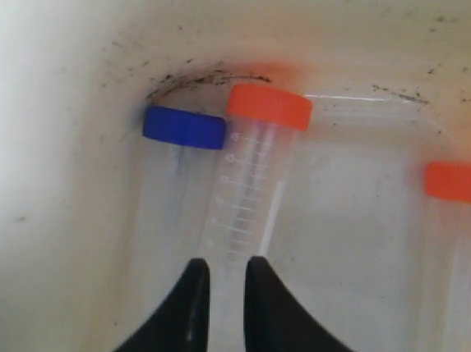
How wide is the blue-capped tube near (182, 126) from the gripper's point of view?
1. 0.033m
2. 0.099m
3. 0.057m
1.
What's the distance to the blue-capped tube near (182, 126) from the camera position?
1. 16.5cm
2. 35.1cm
1.
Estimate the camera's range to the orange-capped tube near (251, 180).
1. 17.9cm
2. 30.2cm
1.
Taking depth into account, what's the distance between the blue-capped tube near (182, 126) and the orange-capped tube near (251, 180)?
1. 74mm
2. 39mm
2.
